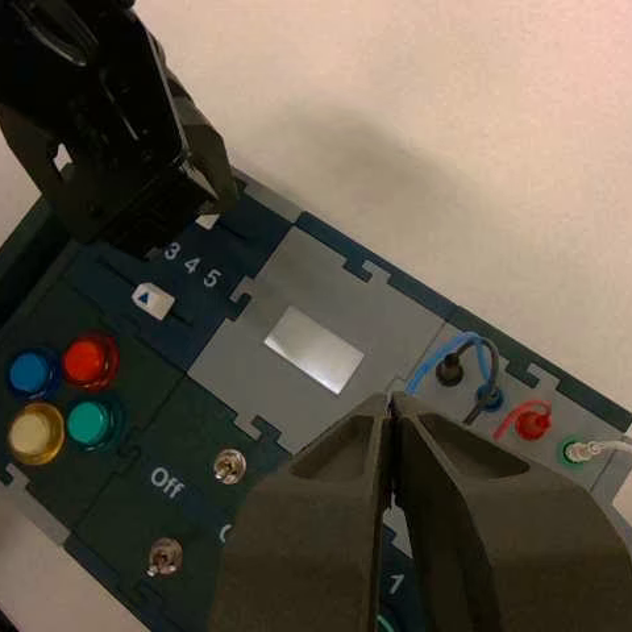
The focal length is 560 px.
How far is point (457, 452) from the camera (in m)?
0.100
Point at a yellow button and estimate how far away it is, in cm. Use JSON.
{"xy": [34, 437], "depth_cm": 29.2}
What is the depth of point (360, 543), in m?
0.071
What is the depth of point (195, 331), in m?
0.300
